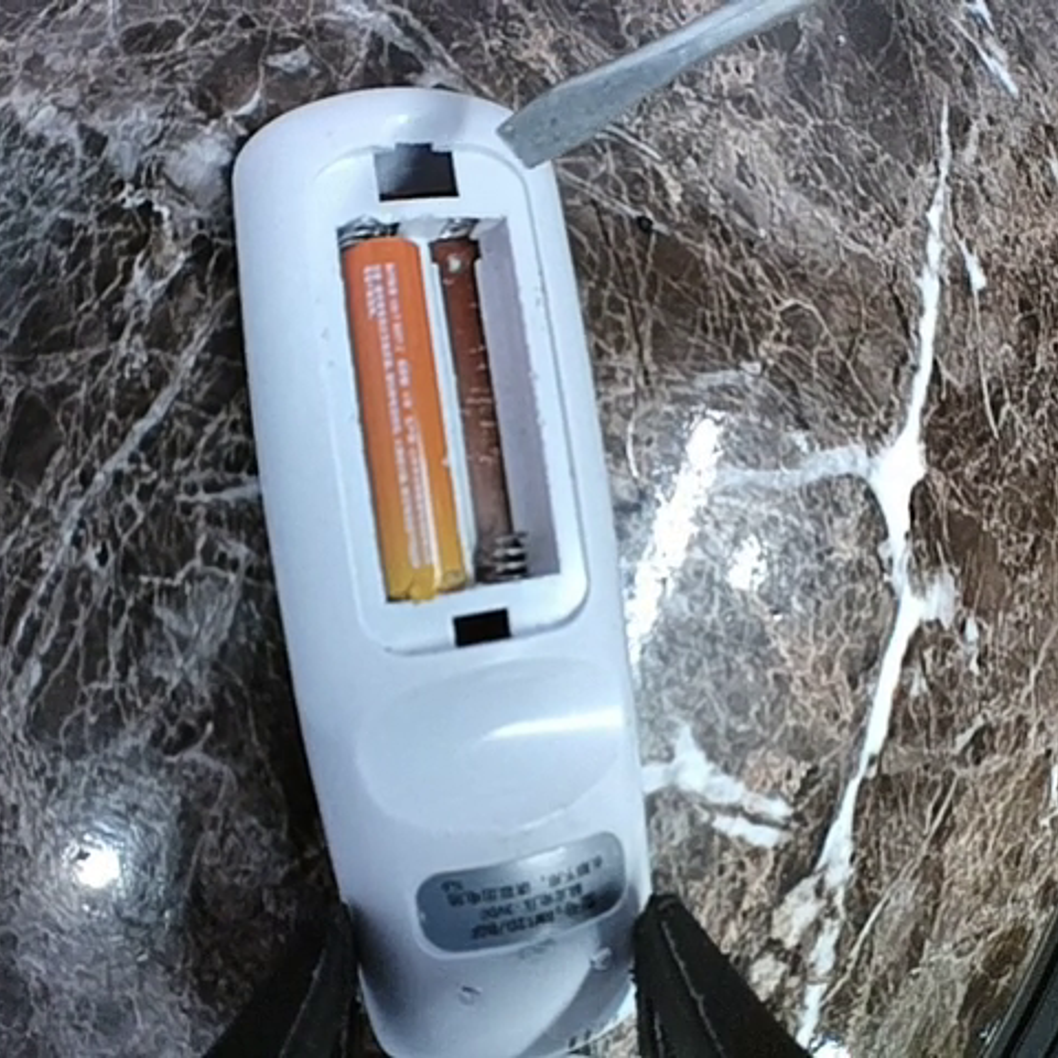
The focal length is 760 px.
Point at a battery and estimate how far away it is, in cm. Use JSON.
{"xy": [395, 362], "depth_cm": 8.7}
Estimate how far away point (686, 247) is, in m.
0.119
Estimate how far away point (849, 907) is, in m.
0.124
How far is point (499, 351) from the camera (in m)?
0.092
